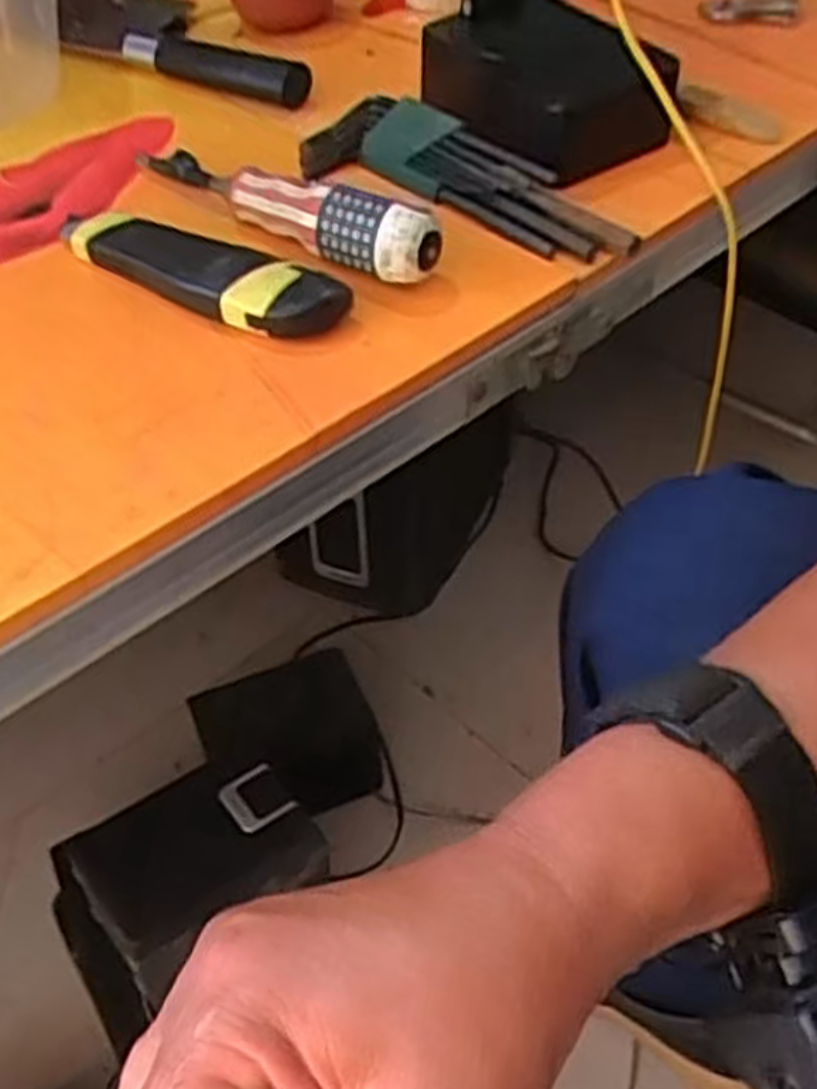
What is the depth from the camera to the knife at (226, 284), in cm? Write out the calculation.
Edges: (64, 230), (343, 321)
Actual size parallel to the image plane ≈ 13.0 cm
Size in pixels = √((343 - 64)² + (321 - 230)²) = 293 px
Focal length ≈ 1030 px
Depth = focal length × actual size / size in pixels = 1030 × 13.0 / 293 = 45.7 cm
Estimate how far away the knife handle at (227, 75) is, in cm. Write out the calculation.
Edges: (121, 43), (311, 91)
Actual size parallel to the image plane ≈ 10.9 cm
Size in pixels = √((311 - 121)² + (91 - 43)²) = 196 px
Depth = focal length × actual size / size in pixels = 1030 × 10.9 / 196 = 57.3 cm
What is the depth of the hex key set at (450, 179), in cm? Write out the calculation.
Edges: (310, 134), (640, 244)
Actual size parallel to the image plane ≈ 16.5 cm
Size in pixels = √((640 - 310)² + (244 - 134)²) = 348 px
Depth = focal length × actual size / size in pixels = 1030 × 16.5 / 348 = 48.8 cm
